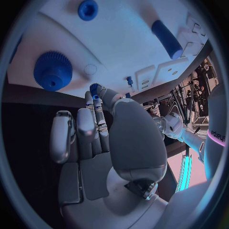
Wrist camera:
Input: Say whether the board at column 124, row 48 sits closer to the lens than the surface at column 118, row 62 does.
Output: yep
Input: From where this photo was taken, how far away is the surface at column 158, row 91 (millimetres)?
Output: Roughly 366 mm.
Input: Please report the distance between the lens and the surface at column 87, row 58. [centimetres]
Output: Roughly 7.6 cm from the viewpoint.
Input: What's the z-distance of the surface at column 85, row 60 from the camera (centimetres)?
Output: The camera is 7.9 cm from the surface at column 85, row 60.
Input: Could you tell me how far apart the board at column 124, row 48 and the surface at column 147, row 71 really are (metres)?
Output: My estimate is 0.095 m.
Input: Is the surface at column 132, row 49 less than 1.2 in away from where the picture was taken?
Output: nope
